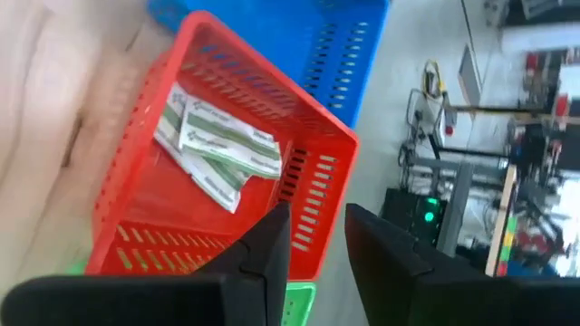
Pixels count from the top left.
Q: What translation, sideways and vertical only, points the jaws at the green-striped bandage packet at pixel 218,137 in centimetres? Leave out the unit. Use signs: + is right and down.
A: [-5.7, -0.5]
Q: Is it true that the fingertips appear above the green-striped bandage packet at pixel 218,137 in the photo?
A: no
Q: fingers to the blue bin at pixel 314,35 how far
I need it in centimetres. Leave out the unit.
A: 18.5
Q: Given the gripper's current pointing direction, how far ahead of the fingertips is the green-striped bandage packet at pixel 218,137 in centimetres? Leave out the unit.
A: 8.6
